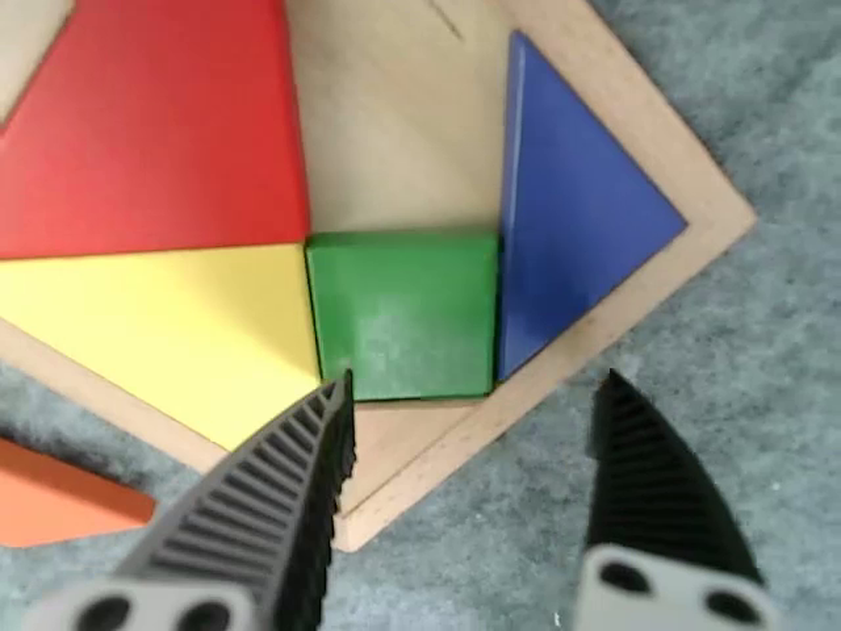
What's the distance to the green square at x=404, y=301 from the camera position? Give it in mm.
About 117 mm.

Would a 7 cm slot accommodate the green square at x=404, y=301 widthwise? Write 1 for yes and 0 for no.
1

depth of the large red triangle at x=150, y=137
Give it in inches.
About 4.0 in.

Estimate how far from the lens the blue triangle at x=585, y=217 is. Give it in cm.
About 11.4 cm.

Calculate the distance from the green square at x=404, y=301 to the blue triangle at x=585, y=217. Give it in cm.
About 3.8 cm.

